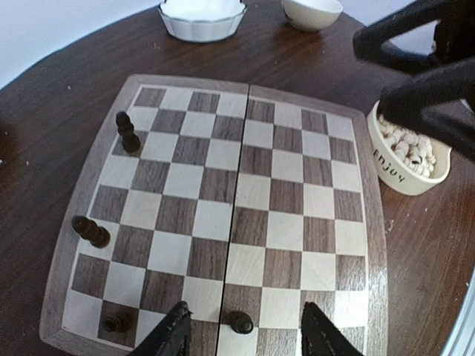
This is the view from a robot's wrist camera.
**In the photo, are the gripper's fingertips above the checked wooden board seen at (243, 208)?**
No.

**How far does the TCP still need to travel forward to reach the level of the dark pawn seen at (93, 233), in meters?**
0.058 m.

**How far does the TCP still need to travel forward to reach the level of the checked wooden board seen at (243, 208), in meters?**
0.110 m.

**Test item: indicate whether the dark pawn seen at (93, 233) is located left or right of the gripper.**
Left.

